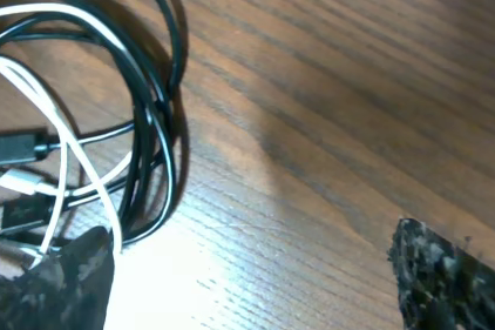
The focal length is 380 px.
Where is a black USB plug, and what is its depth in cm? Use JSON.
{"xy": [14, 148], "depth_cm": 18.0}
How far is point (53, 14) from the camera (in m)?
0.184
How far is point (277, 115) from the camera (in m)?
0.175
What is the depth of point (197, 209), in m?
0.176
